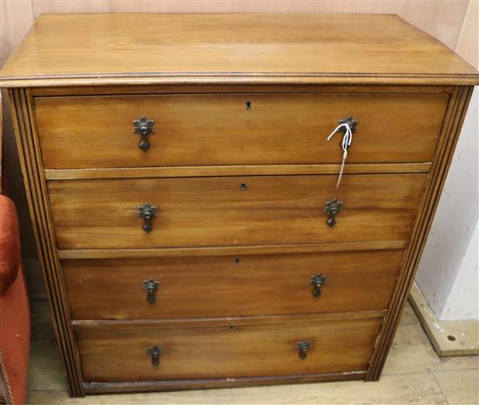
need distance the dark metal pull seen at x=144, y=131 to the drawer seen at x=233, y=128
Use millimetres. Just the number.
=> 205
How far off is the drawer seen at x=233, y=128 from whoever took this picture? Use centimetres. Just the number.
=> 190.2
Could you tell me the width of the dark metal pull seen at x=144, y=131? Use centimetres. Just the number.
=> 4.7
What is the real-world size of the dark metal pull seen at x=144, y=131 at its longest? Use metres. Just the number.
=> 0.080
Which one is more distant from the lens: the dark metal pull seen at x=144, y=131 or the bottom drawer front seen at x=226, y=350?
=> bottom drawer front
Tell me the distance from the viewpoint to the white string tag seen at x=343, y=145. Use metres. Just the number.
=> 1.944
